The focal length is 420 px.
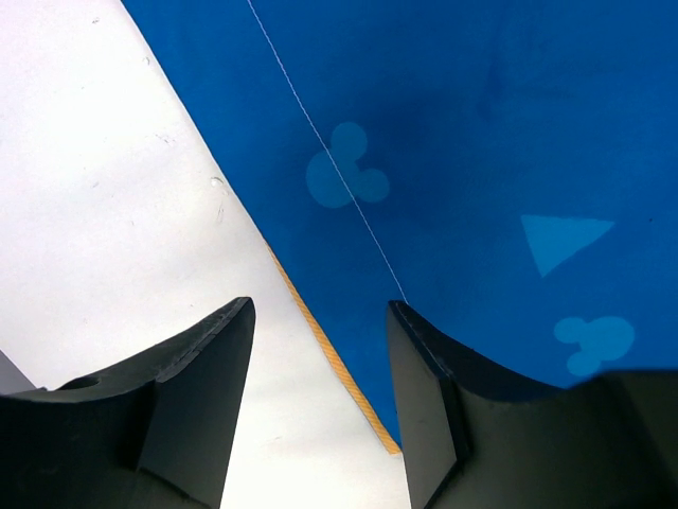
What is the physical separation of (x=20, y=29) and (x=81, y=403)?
0.620 feet

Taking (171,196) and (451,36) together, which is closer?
(451,36)

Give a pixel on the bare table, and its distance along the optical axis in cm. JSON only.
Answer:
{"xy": [107, 191], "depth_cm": 19.5}

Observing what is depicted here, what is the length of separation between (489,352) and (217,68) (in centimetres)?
17.6

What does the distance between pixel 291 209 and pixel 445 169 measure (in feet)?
0.219

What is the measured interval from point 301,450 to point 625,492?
0.247 meters

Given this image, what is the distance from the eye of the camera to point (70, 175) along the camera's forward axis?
0.637ft

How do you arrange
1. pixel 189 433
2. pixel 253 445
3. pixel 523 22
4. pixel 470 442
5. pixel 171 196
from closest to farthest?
pixel 470 442 < pixel 189 433 < pixel 523 22 < pixel 171 196 < pixel 253 445

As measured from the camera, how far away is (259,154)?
17.2cm

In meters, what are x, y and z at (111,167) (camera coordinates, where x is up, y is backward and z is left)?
(0.044, -0.189, 0.103)

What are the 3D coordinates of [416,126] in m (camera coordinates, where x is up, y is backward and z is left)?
(0.052, -0.159, -0.032)

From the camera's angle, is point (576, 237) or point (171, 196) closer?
point (576, 237)

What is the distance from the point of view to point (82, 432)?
0.049m

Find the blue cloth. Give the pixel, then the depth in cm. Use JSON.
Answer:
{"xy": [477, 139], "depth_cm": 15.8}

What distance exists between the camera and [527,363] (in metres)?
0.202

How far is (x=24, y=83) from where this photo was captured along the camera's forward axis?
0.177 m

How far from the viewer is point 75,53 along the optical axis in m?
0.168

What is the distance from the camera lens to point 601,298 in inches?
7.11

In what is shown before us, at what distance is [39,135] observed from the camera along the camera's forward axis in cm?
18.7
